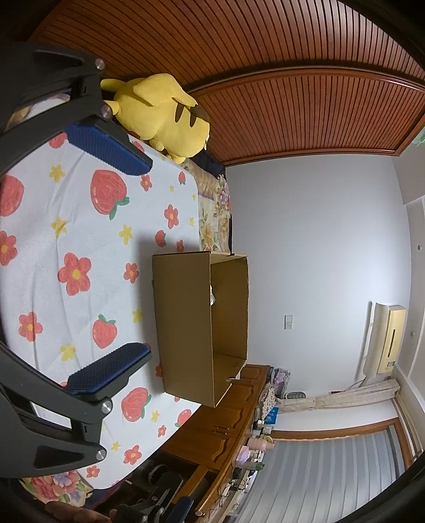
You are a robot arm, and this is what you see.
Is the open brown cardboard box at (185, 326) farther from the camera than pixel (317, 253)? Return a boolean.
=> false
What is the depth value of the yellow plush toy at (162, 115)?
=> 20.6 in
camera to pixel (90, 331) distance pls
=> 9.3 in
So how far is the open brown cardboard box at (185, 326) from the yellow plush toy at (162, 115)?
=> 24.9 in
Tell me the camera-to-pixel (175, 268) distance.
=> 13.7 in
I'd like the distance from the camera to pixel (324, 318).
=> 74.2 in
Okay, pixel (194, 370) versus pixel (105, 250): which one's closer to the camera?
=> pixel (105, 250)
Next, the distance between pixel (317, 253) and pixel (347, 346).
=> 45.9 in
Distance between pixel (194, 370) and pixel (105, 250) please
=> 10.2 in
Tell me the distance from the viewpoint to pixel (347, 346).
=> 68.7 in
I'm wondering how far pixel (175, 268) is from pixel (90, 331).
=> 7.0 in
